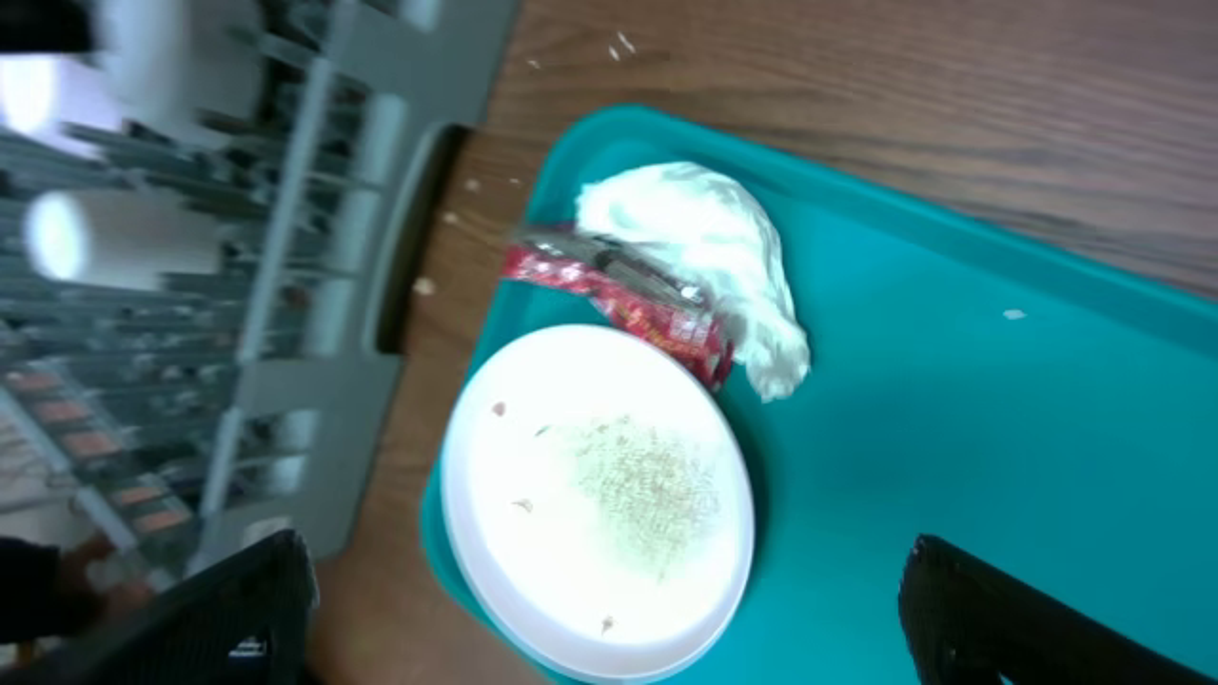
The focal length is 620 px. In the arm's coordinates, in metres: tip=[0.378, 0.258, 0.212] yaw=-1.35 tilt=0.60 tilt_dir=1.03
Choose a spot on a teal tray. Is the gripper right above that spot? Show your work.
Teal tray: pixel (996, 421)
Going straight down, the gripper lands at: (811, 403)
Gap right in the image ≈ 0.074 m
Gap up in the image ≈ -0.003 m
Image right, in the arm's axes = (cos(yaw), sin(yaw)) = (cos(-1.35), sin(-1.35)) = (0.219, -0.976)
Image up, in the arm's axes = (-sin(yaw), cos(yaw)) = (0.976, 0.219)
Move = gap right * image right + gap up * image up = 0.074 * (0.219, -0.976) + (-0.003) * (0.976, 0.219) = (0.013, -0.073) m
Target = tip + move = (0.378, 0.258) + (0.013, -0.073) = (0.391, 0.185) m
Distance to move = sqrt(0.013^2 + (-0.073)^2) = 0.074 m
Lined up (within 0.02 m)? 0.074 >= 0.02, so no
